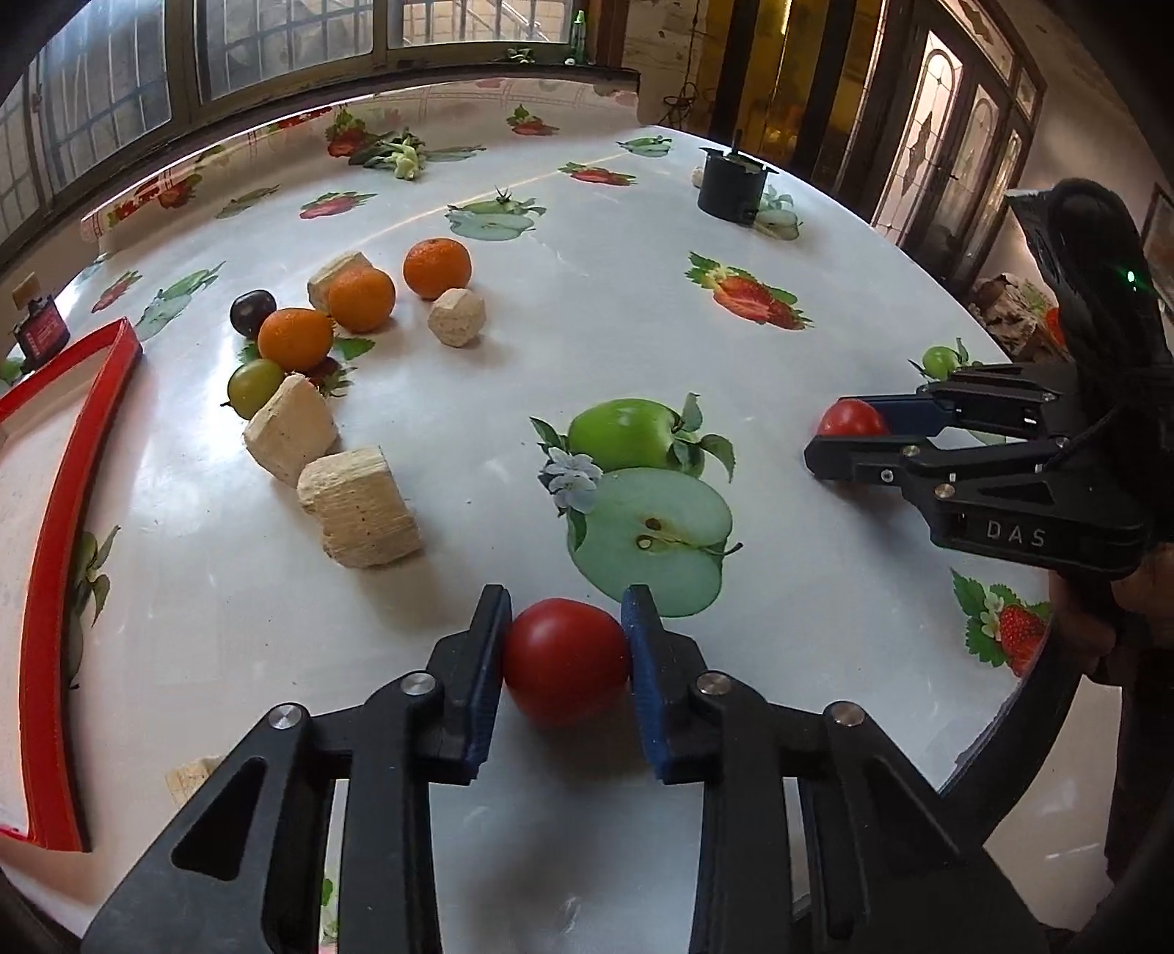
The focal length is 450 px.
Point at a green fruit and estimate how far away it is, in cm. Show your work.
Location: (658, 528)
Edge pixels: (585, 516), (722, 560)
Apparent size = √((722 - 585)² + (560 - 516)²) = 144 px
True size ≈ 4.9 cm
Depth = focal length · true size / apparent size = 450 · 4.9 / 144 = 15.3 cm
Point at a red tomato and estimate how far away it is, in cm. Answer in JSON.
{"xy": [564, 664], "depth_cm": 9.6}
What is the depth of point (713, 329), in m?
0.226
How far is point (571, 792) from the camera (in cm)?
9.9
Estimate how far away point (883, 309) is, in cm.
28.0
